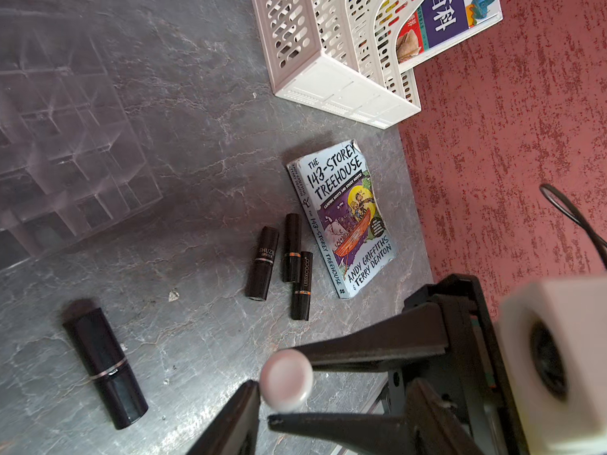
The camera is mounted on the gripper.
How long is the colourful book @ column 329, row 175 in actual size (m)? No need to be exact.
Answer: Approximately 0.19 metres.
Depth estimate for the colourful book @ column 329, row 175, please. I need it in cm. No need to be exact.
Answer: That's 39 centimetres.
